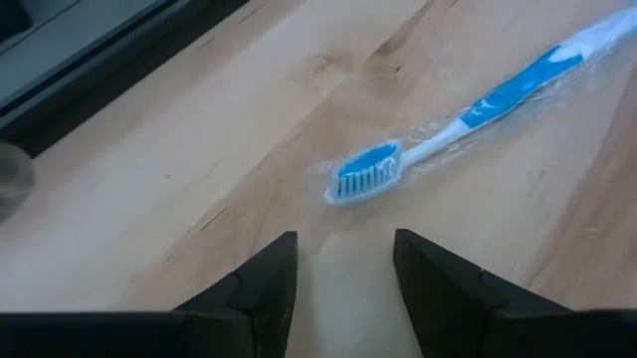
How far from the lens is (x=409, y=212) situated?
0.12 meters

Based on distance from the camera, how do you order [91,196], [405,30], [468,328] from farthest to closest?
[405,30] → [91,196] → [468,328]

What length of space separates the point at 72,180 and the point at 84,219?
24 mm

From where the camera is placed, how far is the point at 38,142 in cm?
15.4

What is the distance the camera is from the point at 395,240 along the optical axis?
108 mm

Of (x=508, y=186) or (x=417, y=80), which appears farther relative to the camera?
(x=417, y=80)

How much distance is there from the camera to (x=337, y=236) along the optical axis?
118 millimetres

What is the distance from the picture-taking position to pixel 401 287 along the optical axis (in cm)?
10.0

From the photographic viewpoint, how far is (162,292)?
114mm

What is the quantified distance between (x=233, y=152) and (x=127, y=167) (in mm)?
49

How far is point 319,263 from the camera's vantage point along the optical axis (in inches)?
4.47

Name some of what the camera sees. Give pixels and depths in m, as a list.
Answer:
- blue toothbrush (448, 134): 0.133 m

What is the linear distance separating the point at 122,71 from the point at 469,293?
189 millimetres

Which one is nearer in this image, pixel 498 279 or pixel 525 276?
pixel 498 279

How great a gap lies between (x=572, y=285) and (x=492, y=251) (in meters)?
0.03

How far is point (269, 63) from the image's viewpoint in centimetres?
17.0

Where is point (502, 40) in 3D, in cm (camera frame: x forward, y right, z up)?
(15.8, 9.0, 7.0)

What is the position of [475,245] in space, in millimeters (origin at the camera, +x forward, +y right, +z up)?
(110, 53, -22)
